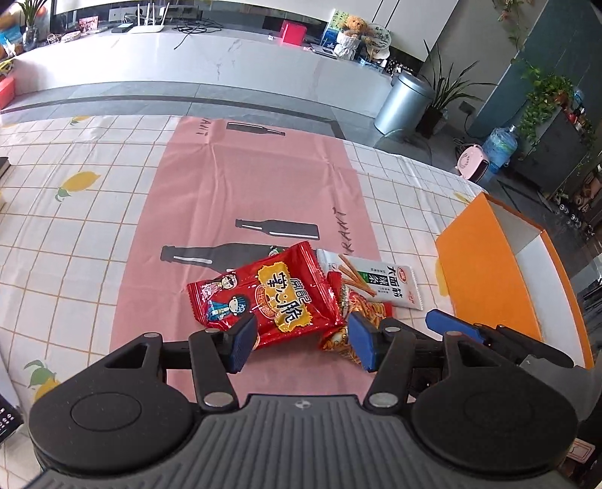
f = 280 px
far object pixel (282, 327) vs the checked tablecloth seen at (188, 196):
The checked tablecloth seen at (188, 196)
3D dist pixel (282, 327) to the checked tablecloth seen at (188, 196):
19.8cm
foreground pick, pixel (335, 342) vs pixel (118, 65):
Pixel (335, 342)
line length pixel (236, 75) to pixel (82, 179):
137.1cm
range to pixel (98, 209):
26.0cm
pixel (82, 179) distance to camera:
27.4cm
